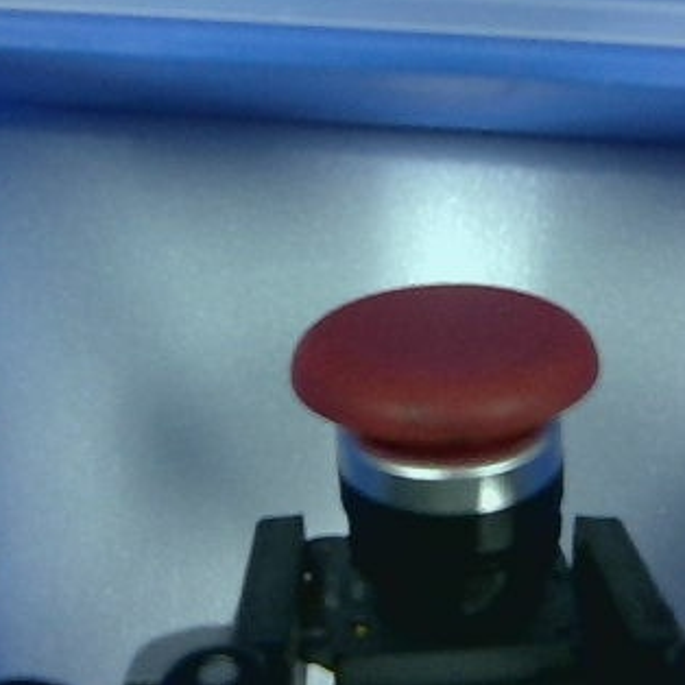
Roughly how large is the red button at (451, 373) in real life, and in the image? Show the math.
True span ≈ 4.1 cm
Opposite edges: (293, 373), (596, 373)
Span in the image = 596 − 293 = 303 px
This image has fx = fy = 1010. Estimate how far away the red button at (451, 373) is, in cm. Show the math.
Depth = focal length × true span ÷ span in the image = 1010 × 4.1 ÷ 303 = 13.7 cm
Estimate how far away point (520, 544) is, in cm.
13.2
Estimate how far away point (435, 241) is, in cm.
17.4
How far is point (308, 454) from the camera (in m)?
0.186
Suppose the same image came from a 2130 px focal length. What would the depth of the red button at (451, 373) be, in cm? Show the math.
Depth = focal length × true span ÷ span in the image = 2130 × 4.1 ÷ 303 = 28.8 cm
